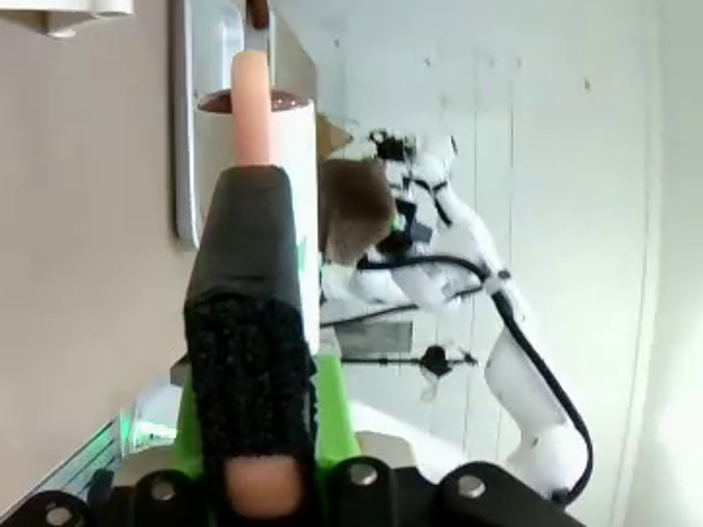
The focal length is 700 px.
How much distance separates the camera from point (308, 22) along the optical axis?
13.454ft

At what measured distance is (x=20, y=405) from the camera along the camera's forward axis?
469 mm

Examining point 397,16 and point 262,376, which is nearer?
point 262,376

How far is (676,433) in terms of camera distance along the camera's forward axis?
3.347 m

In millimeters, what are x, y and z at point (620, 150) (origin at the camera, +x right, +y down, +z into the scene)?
(1540, -619, 3754)

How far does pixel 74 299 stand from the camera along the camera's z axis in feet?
1.849

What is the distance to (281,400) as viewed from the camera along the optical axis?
10.5 cm

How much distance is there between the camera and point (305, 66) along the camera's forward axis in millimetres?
2950

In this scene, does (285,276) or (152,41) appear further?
(152,41)

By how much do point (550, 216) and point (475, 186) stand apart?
0.472 metres

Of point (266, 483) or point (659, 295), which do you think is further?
point (659, 295)

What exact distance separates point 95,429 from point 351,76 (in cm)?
372.7

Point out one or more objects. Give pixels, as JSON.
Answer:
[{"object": "pink lint roller", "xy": [258, 142]}]

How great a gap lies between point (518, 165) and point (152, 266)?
3.439 meters

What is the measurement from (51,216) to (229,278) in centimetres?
46.2

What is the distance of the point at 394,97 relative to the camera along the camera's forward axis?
4.066 metres

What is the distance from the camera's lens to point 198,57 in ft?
2.968

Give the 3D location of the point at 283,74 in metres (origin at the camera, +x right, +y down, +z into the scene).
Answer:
(-0.233, -0.670, 2.412)
